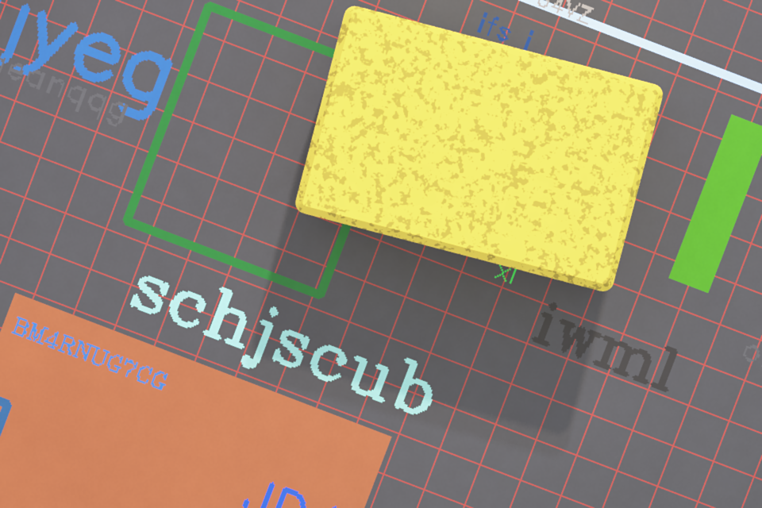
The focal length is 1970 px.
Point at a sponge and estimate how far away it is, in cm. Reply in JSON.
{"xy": [479, 148], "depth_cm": 51.4}
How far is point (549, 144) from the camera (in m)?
0.514
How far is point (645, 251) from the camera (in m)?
0.549
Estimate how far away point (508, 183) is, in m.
0.515
